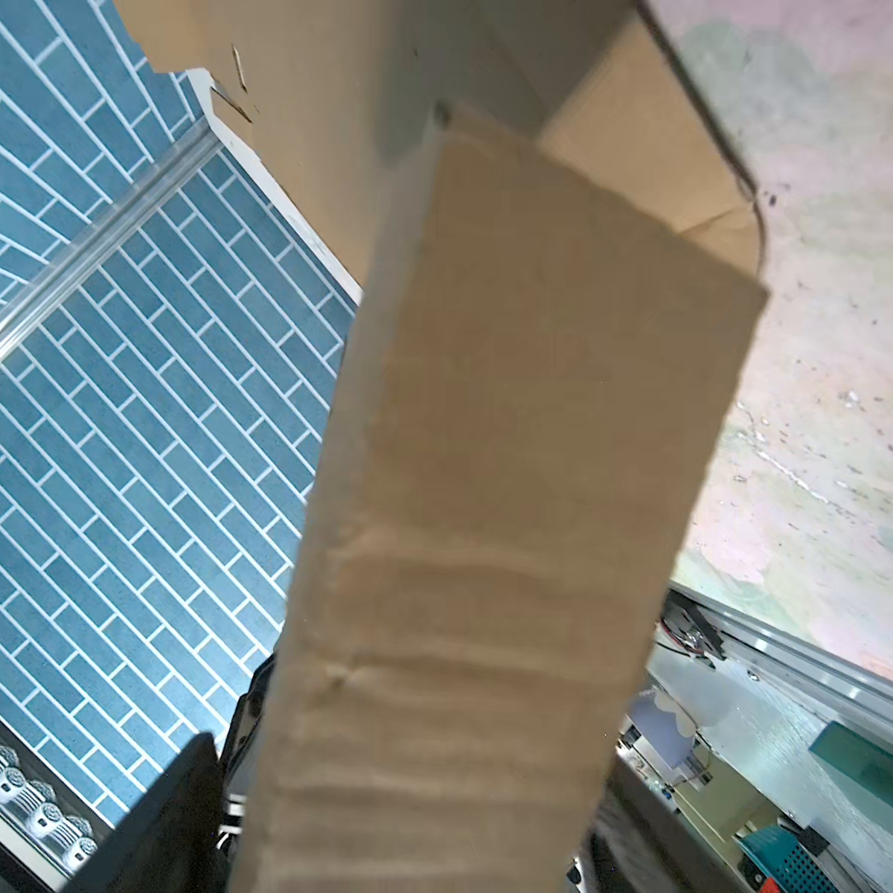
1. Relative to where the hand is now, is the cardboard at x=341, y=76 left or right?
Pretty sure it's left.
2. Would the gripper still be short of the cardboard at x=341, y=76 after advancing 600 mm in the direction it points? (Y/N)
N.
